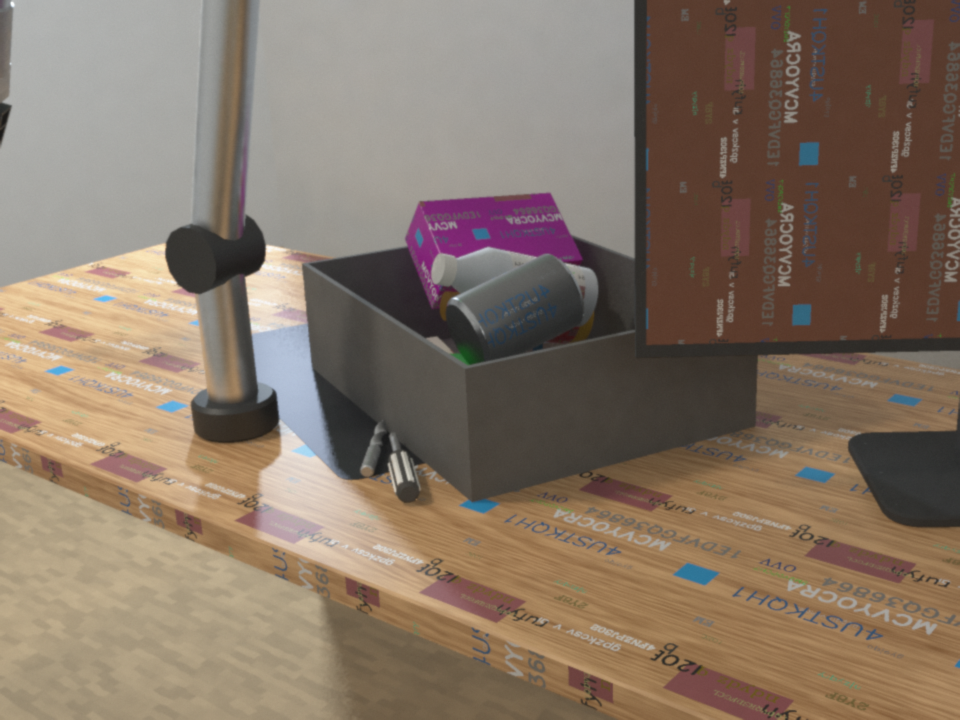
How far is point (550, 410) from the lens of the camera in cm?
104.0

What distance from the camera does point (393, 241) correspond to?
199.7cm

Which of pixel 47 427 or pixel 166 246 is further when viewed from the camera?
pixel 47 427

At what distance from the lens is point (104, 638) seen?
2.211 m

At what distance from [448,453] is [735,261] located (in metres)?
0.292

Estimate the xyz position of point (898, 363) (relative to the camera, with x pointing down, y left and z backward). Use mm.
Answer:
(4, -444, -1296)

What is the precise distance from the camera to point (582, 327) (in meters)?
1.290

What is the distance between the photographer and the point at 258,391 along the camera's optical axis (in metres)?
1.204

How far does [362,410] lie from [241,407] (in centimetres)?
13.0

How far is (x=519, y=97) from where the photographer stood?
1753mm

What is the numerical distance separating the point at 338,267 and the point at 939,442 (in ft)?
2.113

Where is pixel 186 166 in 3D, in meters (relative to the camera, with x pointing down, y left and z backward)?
(-0.727, 1.102, -4.591)

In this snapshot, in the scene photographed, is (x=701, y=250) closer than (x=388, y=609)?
No

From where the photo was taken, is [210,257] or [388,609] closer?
[388,609]

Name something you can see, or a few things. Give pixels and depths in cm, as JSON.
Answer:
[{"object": "screwdriver", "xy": [403, 472], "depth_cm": 104.4}]

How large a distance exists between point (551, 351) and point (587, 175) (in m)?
0.745

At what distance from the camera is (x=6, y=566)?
8.152 ft

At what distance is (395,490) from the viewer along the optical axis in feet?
3.384
